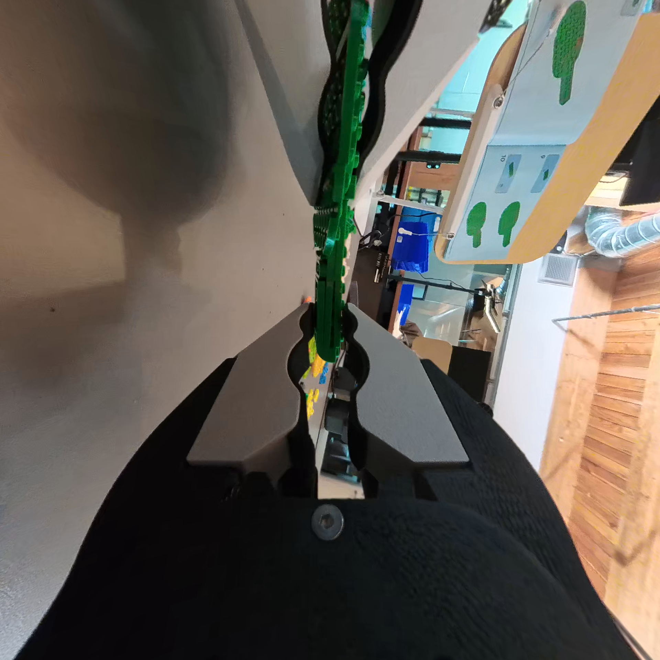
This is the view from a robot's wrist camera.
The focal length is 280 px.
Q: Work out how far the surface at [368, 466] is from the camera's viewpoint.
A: Roughly 7.4cm.
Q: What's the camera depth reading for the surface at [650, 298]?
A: Around 291.0cm.
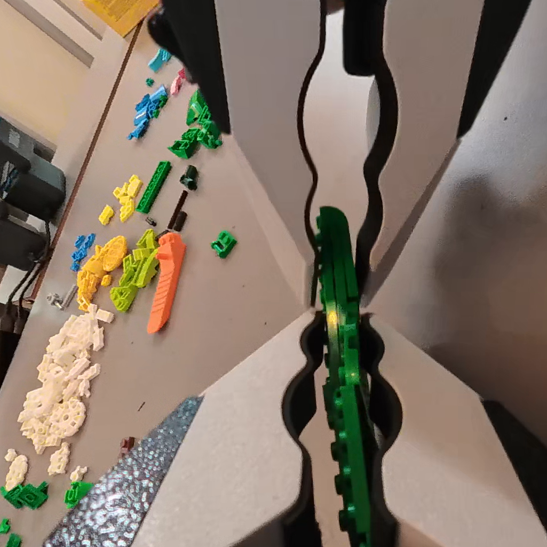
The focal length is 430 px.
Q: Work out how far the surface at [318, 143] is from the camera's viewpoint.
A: Roughly 26.3cm.
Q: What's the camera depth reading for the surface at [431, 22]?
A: Around 11.7cm.
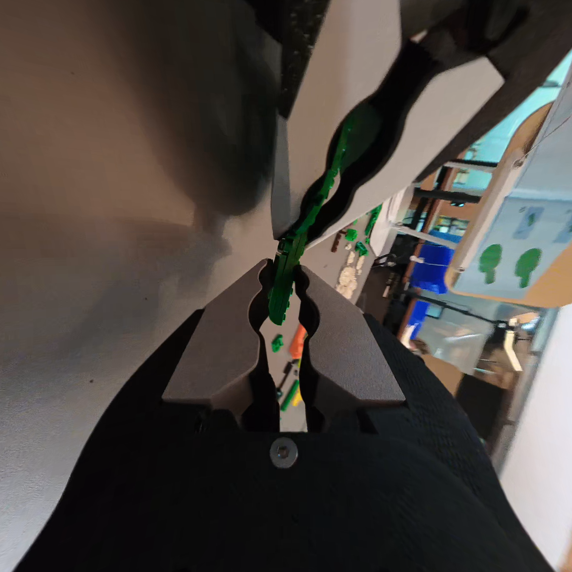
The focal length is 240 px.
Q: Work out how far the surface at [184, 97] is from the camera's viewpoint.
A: Roughly 9.6cm.
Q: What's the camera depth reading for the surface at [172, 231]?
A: Around 11.2cm.
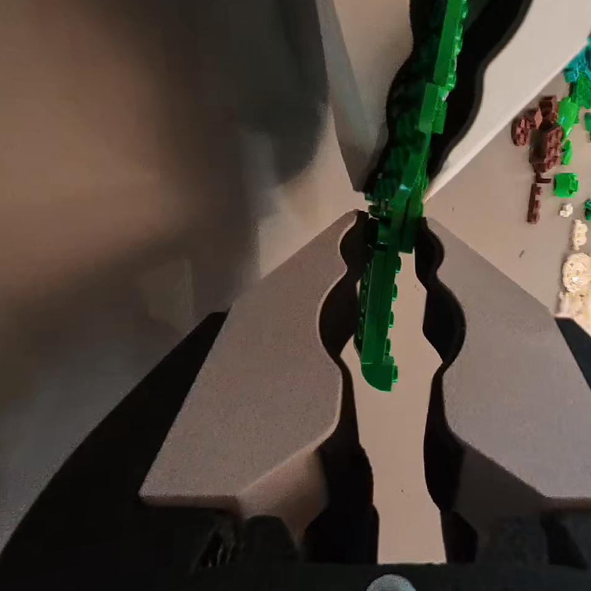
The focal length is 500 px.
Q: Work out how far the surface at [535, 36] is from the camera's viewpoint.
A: Roughly 10.0cm.
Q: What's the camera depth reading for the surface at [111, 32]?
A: Around 12.0cm.
